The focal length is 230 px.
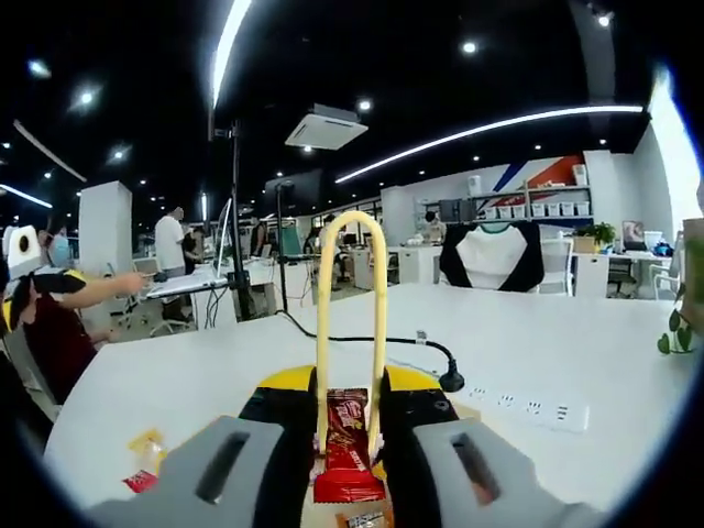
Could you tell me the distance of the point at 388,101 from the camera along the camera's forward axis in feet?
8.601

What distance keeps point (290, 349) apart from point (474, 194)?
5.077 m

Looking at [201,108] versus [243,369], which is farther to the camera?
[201,108]

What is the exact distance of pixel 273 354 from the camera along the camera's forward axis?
15.80 inches

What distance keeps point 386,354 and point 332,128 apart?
120.58 inches

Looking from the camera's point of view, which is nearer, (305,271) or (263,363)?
(263,363)

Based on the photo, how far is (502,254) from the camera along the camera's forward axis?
77.3 centimetres

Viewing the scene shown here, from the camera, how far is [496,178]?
13.690 ft

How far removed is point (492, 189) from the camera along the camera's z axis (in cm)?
429.1

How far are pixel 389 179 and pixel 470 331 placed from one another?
583.8 cm

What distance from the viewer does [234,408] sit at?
0.230 metres

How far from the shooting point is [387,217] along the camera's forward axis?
612.8 centimetres

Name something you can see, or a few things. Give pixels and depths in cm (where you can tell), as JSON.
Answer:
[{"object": "white power strip", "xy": [518, 410], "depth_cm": 17.2}, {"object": "black cable", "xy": [361, 339]}, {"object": "white table", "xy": [550, 342]}, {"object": "red snack packet", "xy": [342, 438]}]

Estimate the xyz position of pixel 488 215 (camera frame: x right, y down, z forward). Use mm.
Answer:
(2935, -1000, 4168)

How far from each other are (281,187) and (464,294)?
5.385ft

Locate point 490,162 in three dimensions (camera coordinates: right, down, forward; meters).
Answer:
(3.118, -2.230, 4.095)

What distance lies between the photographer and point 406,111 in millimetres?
2855

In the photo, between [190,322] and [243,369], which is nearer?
[243,369]
